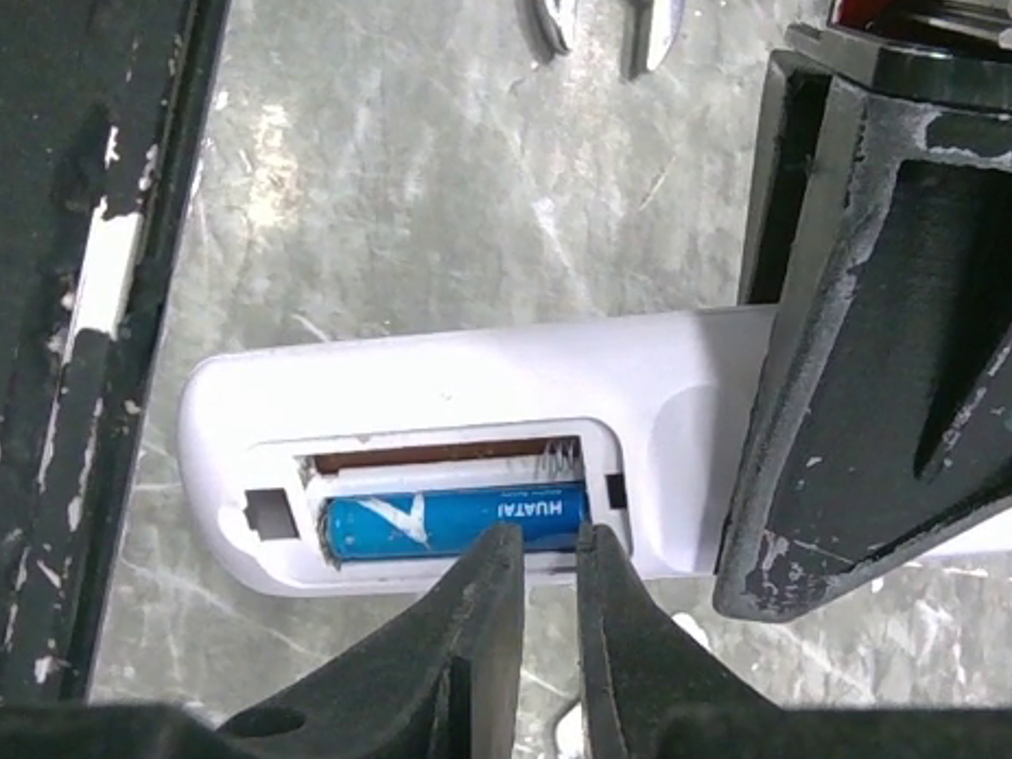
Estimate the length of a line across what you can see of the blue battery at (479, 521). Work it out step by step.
Physical size ≈ 4.3 cm
Opposite edges: (321, 530), (588, 515)
Apparent size = √((588 − 321)² + (530 − 515)²) = 267 px
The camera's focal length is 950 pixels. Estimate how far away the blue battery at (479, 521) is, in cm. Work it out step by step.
Depth = focal length × physical size / apparent size = 950 × 4.3 / 267 = 15.3 cm
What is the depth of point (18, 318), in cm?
21.3
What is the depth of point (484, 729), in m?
0.10
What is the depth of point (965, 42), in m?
0.09
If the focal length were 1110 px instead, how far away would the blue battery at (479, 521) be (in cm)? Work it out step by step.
Depth = focal length × physical size / apparent size = 1110 × 4.3 / 267 = 17.9 cm
